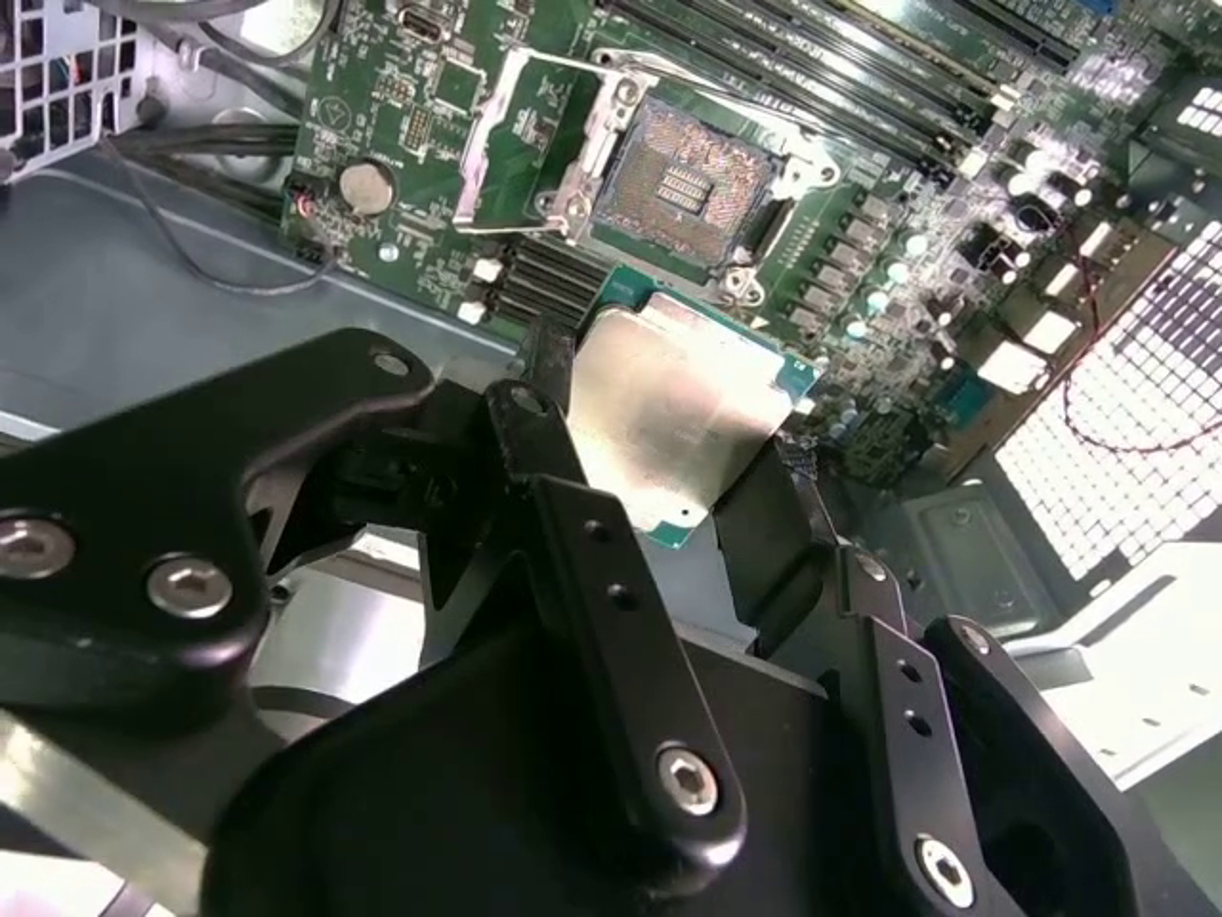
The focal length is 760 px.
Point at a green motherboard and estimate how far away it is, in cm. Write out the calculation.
Location: (846, 172)
Opposite edges: (294, 242), (1138, 242)
Apparent size = 1138 - 294 = 844 px
Physical size ≈ 33.2 cm
Distance from the camera = focal length × physical size / apparent size = 760 × 33.2 / 844 = 29.9 cm
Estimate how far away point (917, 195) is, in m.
0.293
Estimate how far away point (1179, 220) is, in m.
0.267
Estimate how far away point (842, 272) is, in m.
0.307
